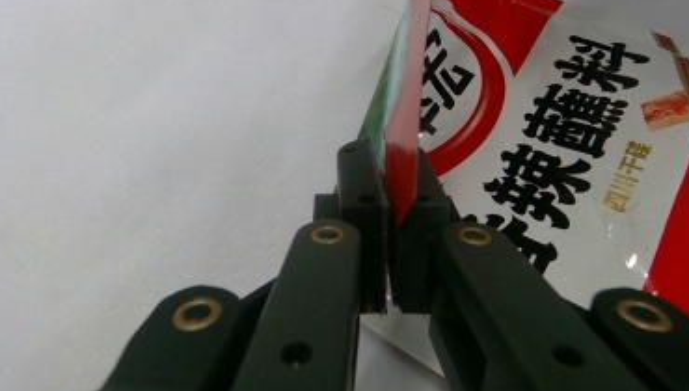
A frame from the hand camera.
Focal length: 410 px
### Determine whether point (71, 34) or the packet @ (553, 138) is closer to the camera.
The packet @ (553, 138).

### Depth comparison between point (511, 354) and point (343, 79): which is farther?
Point (343, 79).

### Tell me how far into the scene point (686, 51) sits, measured from the camera. I need it in centimeters.
About 14.5 centimetres.

### Tell me if point (637, 73) is farther away than point (403, 149). Return a boolean.
True

### Measure the straight-line distance from the packet @ (553, 138) to point (343, 79). I need it in centimeters.
About 7.8 centimetres.

### Quick sanity check: point (434, 285) more than 10 centimetres out from the camera? Return a boolean.
False

### Compute the norm of the vector from point (71, 34) to point (434, 285). I need it in centimeters.
About 19.2 centimetres.

